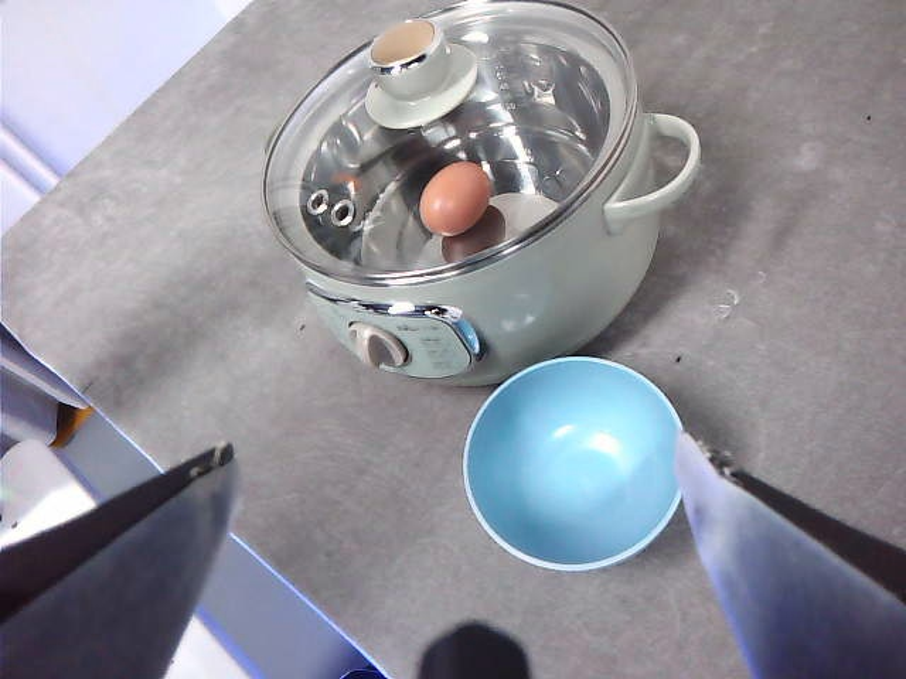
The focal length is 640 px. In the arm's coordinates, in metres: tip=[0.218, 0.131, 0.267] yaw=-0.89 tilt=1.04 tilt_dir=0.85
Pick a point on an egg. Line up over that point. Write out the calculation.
Egg: pixel (457, 191)
Spot straight below the gripper: (591, 677)
Gap right in the image ≈ -0.049 m
Gap up in the image ≈ 0.276 m
Image right, in the arm's axes = (cos(yaw), sin(yaw)) = (cos(-0.89), sin(-0.89)) = (0.629, -0.777)
Image up, in the arm's axes = (-sin(yaw), cos(yaw)) = (0.777, 0.629)
Move = gap right × image right + gap up × image up = -0.049 × (0.629, -0.777) + 0.276 × (0.777, 0.629) = (0.184, 0.212) m
New position = tip + move = (0.218, 0.131) + (0.184, 0.212) = (0.402, 0.343) m
Distance to move = √(0.184² + 0.212²) = 0.281 m
Lined up before the move (within 0.02 m)? 0.281 ≥ 0.02, so no
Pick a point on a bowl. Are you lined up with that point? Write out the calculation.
Bowl: pixel (568, 463)
Spot straight below the gripper: (591, 677)
Gap right in the image ≈ 0.000 m
Gap up in the image ≈ 0.114 m
Image right, in the arm's axes = (cos(yaw), sin(yaw)) = (cos(-0.89), sin(-0.89)) = (0.629, -0.777)
Image up, in the arm's axes = (-sin(yaw), cos(yaw)) = (0.777, 0.629)
Move = gap right × image right + gap up × image up = 0.000 × (0.629, -0.777) + 0.114 × (0.777, 0.629) = (0.089, 0.072) m
New position = tip + move = (0.218, 0.131) + (0.089, 0.072) = (0.307, 0.203) m
Distance to move = √(0.089² + 0.072²) = 0.114 m
Lined up (within 0.02 m)? 0.114 ≥ 0.02, so no
